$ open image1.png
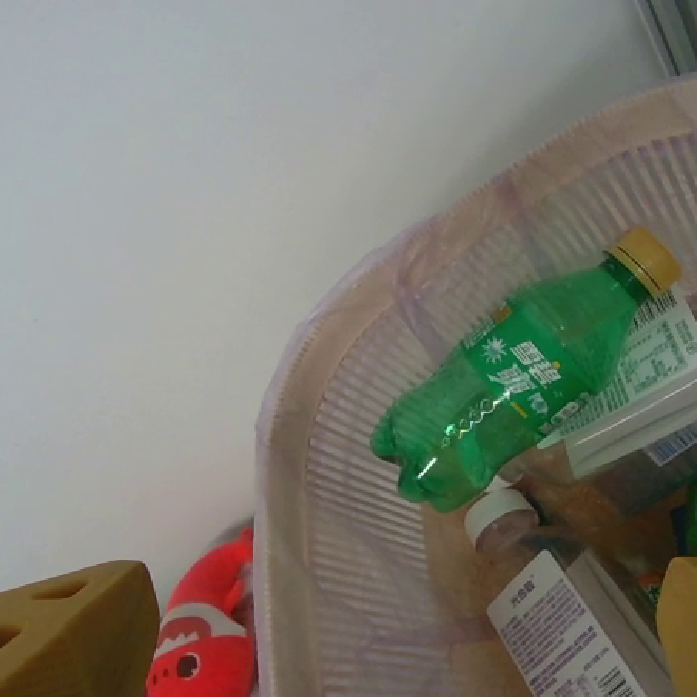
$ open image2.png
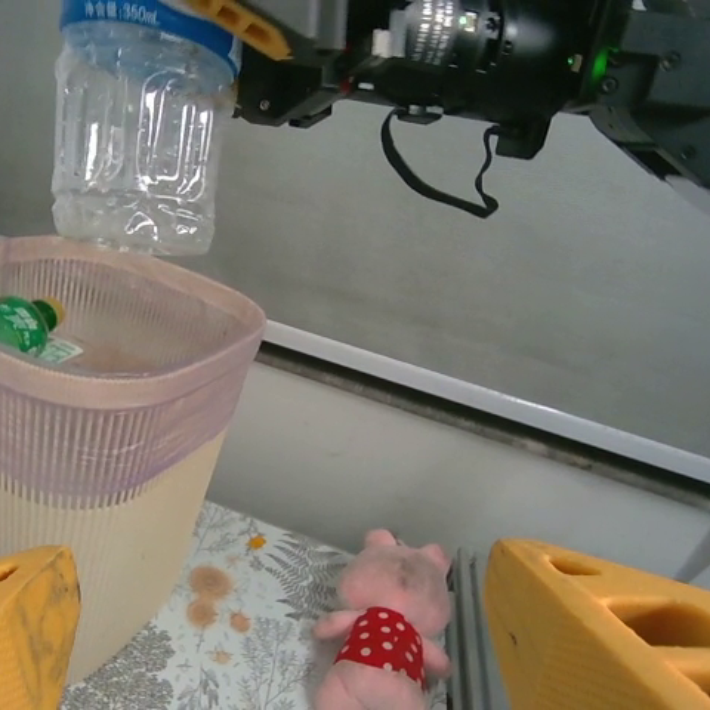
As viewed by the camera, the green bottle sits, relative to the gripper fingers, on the left.
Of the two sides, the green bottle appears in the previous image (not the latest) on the right.
